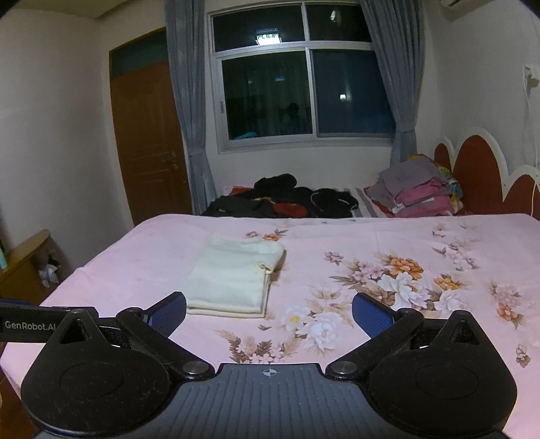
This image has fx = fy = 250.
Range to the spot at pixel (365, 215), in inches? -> 62.9
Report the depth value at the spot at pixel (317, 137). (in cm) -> 218.8
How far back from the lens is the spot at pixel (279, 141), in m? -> 2.224
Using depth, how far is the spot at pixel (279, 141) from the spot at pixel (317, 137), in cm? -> 35.1
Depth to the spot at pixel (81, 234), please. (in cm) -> 196.7
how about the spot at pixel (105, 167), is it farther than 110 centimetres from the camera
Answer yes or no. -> yes
